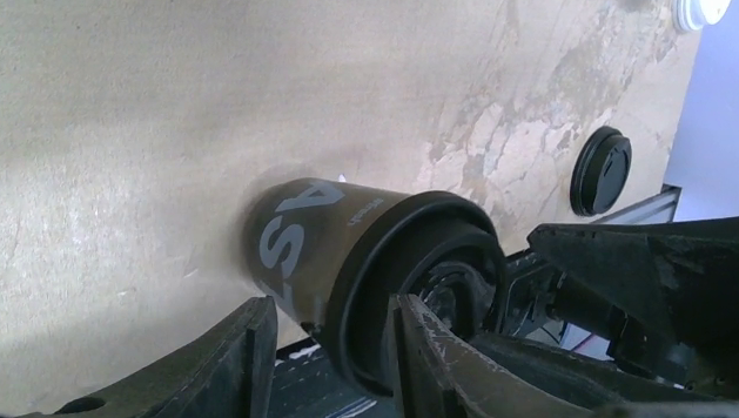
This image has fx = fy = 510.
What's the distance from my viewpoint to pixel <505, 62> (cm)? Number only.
35.9
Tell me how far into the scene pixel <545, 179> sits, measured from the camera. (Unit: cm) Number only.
44.5
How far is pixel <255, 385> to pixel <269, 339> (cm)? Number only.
1.9
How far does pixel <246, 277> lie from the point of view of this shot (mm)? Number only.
264
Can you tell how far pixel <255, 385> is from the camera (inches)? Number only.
4.5
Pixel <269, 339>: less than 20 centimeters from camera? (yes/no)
yes
